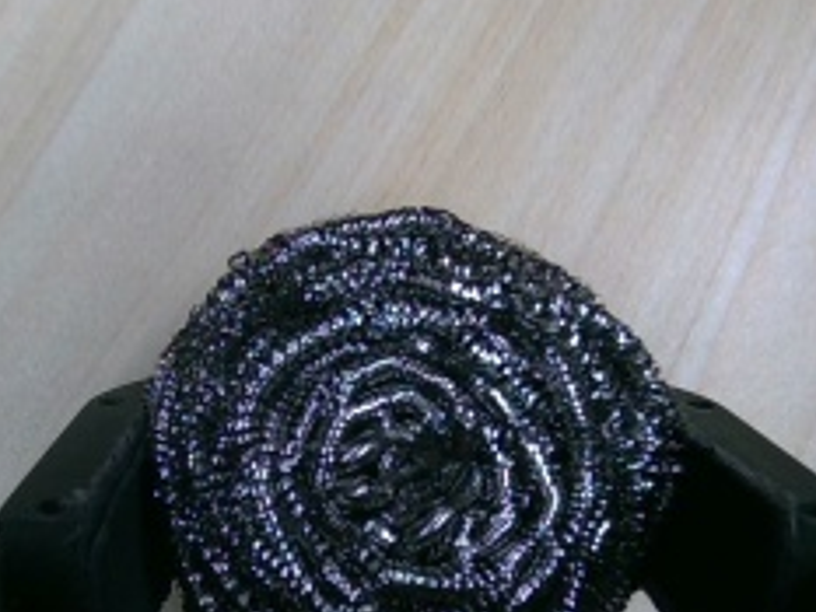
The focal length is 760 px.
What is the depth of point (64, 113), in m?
0.120
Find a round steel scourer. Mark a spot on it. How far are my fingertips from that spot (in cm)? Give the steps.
Where the fingertips would meet: pixel (394, 435), depth ≈ 11.4 cm
Round steel scourer: pixel (415, 410), depth ≈ 7.6 cm
Ahead = object depth - fingertip depth = 7.6 - 11.4 = -3.8 cm
Right of the fingertips ≈ -0.1 cm
Down from the fingertips ≈ -0.5 cm
Total distance = √(ahead² + right² + down²) = √((-3.8)² + (-0.1)² + (-0.5)²) = 3.8 cm
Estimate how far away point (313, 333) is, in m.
0.077
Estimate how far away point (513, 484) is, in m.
0.076
